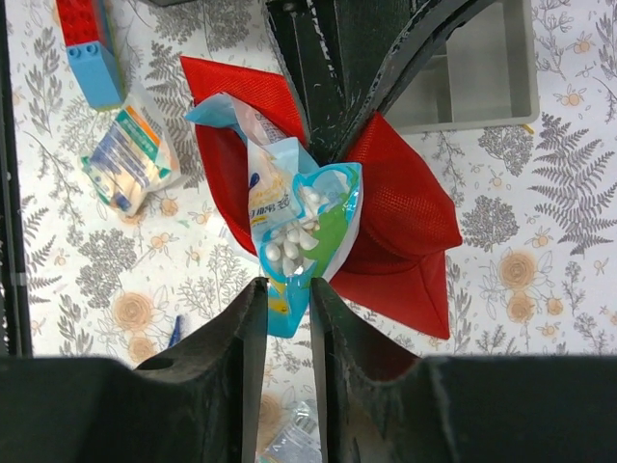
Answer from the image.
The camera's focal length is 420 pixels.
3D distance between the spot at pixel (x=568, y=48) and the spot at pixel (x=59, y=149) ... 552 millimetres
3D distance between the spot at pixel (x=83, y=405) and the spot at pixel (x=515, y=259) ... 489 millimetres
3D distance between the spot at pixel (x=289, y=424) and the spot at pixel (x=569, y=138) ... 428 millimetres
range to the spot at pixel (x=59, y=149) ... 422 millimetres
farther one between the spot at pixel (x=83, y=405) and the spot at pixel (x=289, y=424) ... The spot at pixel (x=289, y=424)
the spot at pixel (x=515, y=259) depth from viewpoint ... 457 millimetres
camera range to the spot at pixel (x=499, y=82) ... 453 millimetres
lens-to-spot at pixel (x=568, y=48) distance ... 459 millimetres
